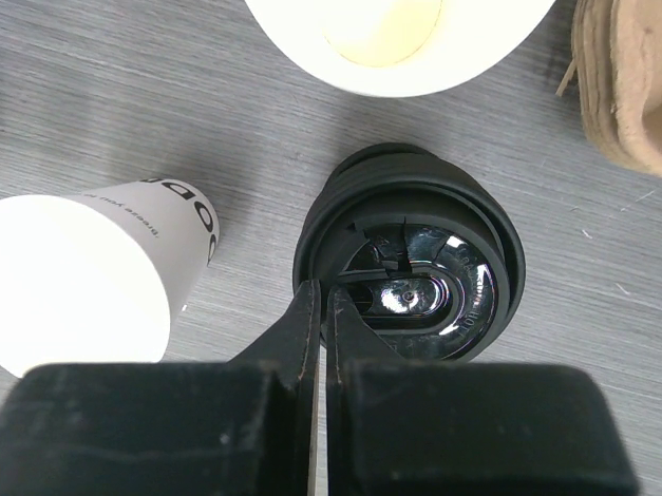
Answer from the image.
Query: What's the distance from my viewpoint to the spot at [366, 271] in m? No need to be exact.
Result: ~0.14 m
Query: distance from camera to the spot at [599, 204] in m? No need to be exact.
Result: ~0.25 m
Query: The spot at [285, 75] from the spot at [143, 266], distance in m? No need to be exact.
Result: ~0.14 m
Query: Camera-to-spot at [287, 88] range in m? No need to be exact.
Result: ~0.23 m
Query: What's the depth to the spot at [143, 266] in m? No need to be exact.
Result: ~0.15 m
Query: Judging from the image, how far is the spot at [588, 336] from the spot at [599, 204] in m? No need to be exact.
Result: ~0.09 m
